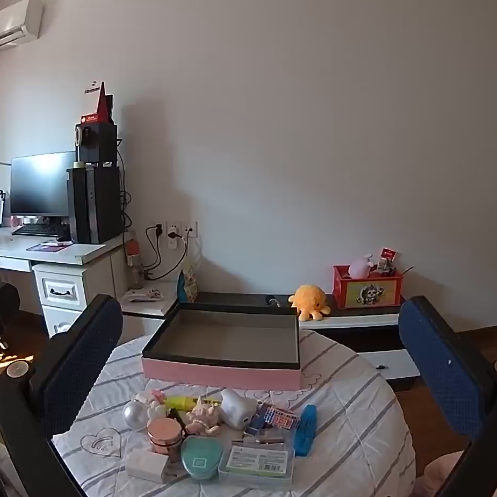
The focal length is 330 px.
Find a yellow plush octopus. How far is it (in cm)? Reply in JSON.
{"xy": [309, 299], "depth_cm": 145.9}
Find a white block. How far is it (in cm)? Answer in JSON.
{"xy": [148, 466], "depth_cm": 30.3}
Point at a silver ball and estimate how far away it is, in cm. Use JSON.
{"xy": [133, 416], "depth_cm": 38.5}
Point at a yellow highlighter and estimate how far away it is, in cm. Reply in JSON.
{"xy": [184, 401], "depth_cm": 45.6}
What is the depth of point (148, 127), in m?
1.730
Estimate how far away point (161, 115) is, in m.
1.721
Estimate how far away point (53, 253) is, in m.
1.284
